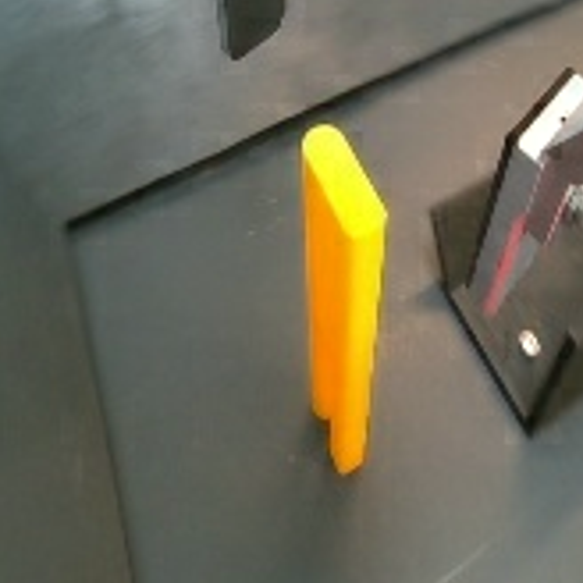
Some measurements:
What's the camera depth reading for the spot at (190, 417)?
317 millimeters
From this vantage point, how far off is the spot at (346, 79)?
411 millimeters
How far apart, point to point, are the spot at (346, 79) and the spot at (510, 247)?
324 millimeters
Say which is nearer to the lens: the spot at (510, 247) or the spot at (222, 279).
the spot at (510, 247)
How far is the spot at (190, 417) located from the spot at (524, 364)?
189 millimeters
